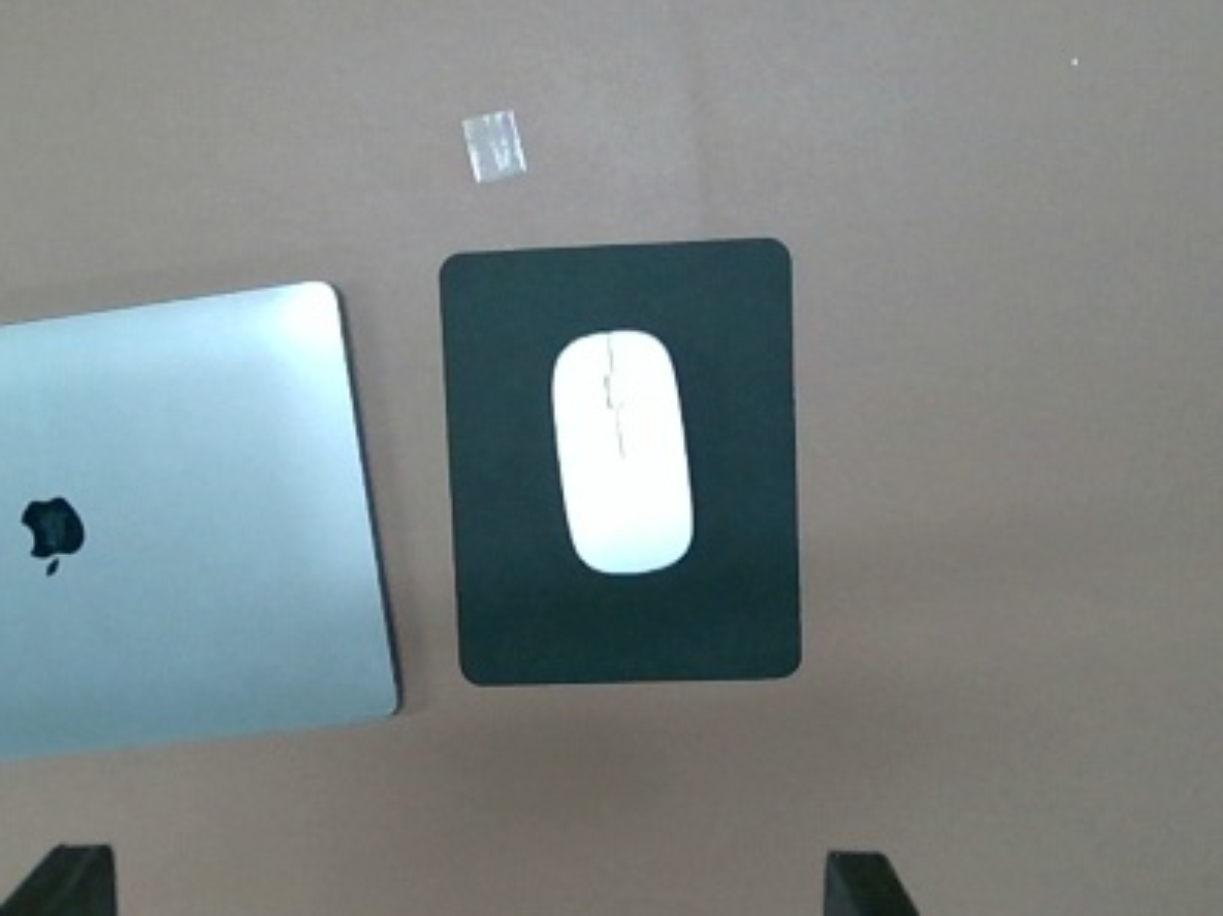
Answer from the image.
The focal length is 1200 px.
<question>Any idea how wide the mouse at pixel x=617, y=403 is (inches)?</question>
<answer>2.3 in</answer>
